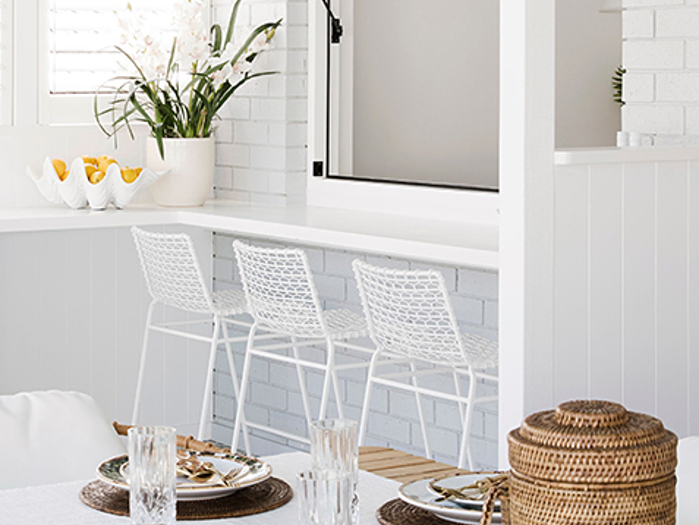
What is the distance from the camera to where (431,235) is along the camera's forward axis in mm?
5234

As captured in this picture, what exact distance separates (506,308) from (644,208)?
18.3 inches

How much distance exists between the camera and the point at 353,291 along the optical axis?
6.18m

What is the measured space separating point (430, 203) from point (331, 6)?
96cm

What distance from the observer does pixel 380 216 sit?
234 inches

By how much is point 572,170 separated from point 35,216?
243 centimetres

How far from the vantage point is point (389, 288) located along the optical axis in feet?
15.9

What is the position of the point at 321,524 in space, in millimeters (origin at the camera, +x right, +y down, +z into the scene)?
(-36, 318, 2161)

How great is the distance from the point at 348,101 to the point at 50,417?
11.2 feet

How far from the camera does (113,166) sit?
20.6ft

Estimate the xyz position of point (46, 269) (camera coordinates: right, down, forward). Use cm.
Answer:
(-108, 3, 614)

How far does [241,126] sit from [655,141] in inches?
80.4

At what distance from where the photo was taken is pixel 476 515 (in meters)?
2.50

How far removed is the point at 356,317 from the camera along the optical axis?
5.46m

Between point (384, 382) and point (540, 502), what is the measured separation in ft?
9.37

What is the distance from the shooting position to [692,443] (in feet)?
9.74

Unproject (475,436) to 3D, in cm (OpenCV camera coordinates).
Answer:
(39, 54, 563)

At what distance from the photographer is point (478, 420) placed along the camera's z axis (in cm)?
562
